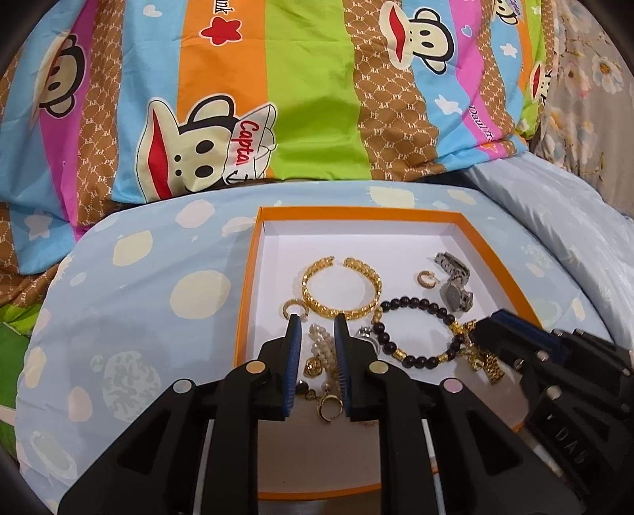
For the point at (x=166, y=144) and the point at (x=384, y=303), whose distance to the camera is larger?
A) the point at (x=384, y=303)
B) the point at (x=166, y=144)
-> B) the point at (x=166, y=144)
Distance of the point at (x=381, y=298) from the lens?
A) 6.9 inches
B) 23.3 inches
C) 42.8 inches
D) 12.7 inches
-> A) 6.9 inches
checking depth order, the point at (x=295, y=164) or the point at (x=218, y=207) nearer the camera?
A) the point at (x=295, y=164)
B) the point at (x=218, y=207)
-> B) the point at (x=218, y=207)
Please tell me the depth of the point at (x=276, y=313) as seen from the camera.
A) 22.1 inches
B) 6.4 inches
C) 11.9 inches
-> B) 6.4 inches
From this vantage point, how far off is the point at (x=241, y=89)?
A) 5.5 inches
B) 10.9 inches
-> B) 10.9 inches
Can you measure the point at (x=384, y=303) to the point at (x=241, y=89)?
A) 2.9 inches
B) 27.6 inches
C) 13.1 inches
D) 6.2 inches
-> C) 13.1 inches
Please determine how far apart the point at (x=166, y=144) and the point at (x=295, y=164) are.
A) 7.4 inches
B) 35.9 inches
C) 3.4 inches
D) 16.3 inches
-> A) 7.4 inches
